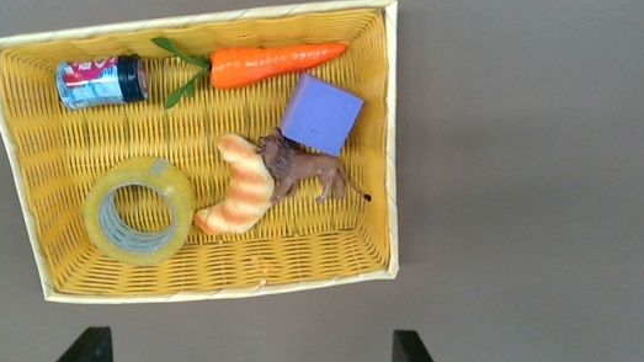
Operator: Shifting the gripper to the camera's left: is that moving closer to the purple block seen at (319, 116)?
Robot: No.
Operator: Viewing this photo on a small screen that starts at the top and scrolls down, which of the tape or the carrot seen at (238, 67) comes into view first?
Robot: The carrot.
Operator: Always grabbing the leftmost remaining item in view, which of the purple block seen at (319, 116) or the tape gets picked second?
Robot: The purple block.
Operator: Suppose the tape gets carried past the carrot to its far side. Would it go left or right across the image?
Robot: Right.
